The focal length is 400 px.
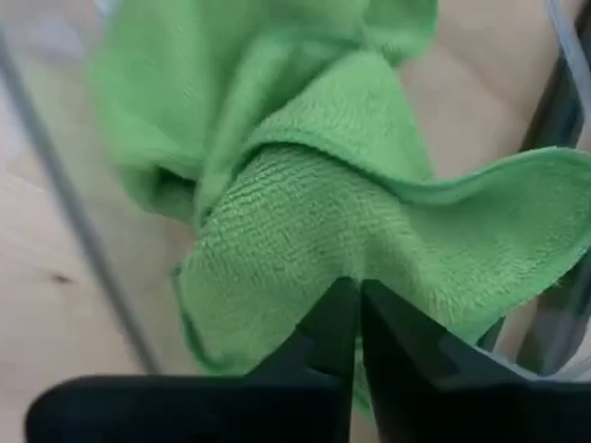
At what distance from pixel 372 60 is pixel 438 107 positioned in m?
0.104

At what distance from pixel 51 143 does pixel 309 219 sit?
0.137 meters

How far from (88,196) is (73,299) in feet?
0.156

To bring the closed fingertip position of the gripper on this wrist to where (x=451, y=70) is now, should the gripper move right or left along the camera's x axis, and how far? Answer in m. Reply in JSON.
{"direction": "right", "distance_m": 0.072}

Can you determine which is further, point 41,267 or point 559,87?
point 559,87

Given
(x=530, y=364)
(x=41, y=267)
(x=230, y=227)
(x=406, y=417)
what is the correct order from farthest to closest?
(x=530, y=364) > (x=41, y=267) > (x=230, y=227) > (x=406, y=417)

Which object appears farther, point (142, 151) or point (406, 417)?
point (142, 151)

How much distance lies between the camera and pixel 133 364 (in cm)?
19.1

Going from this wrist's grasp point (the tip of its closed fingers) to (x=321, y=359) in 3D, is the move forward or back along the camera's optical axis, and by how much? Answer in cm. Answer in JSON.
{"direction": "back", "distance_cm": 4.6}

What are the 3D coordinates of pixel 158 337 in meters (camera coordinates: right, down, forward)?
(-0.065, 0.055, 0.194)

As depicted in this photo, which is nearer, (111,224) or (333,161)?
(333,161)

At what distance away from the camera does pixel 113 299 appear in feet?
0.625

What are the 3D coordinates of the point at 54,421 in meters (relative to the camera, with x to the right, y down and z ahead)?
(-0.022, 0.018, 0.037)

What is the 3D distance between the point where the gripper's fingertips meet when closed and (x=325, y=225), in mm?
23

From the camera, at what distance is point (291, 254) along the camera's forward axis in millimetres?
120

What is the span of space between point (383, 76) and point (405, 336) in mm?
95

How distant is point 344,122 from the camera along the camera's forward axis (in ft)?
0.392

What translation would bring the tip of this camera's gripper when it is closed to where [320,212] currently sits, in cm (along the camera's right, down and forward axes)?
(-1.1, -2.2, 1.1)

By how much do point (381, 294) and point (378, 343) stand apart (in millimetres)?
12

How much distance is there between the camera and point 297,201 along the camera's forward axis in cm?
11.8

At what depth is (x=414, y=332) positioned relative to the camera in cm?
7.2

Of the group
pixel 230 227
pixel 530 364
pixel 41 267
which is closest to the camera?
pixel 230 227

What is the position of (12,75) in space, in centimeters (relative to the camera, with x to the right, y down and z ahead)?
(-12.5, -6.5, 18.5)

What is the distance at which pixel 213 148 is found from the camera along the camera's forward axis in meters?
0.127

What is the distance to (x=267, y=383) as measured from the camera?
3.5 centimetres

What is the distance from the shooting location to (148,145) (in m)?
0.129

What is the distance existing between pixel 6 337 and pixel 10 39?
0.431 ft
